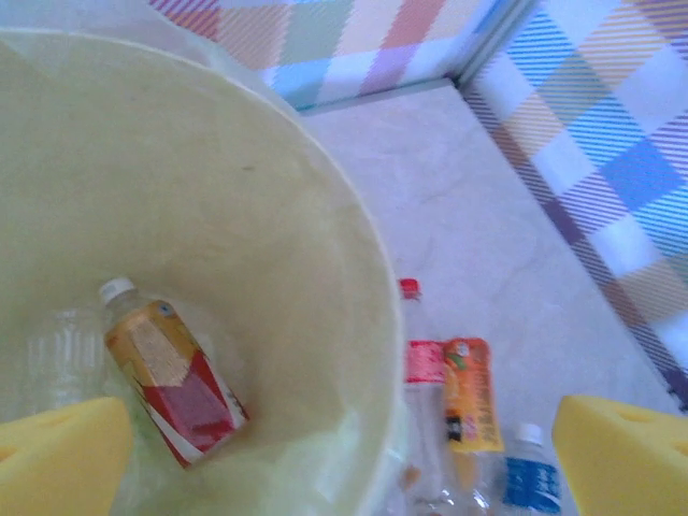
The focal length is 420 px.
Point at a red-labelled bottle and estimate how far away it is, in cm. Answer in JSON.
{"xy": [173, 381], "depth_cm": 35.4}
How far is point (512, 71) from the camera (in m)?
0.753
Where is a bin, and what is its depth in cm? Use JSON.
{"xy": [216, 194], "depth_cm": 27.4}
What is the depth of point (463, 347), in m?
0.484
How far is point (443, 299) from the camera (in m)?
0.574
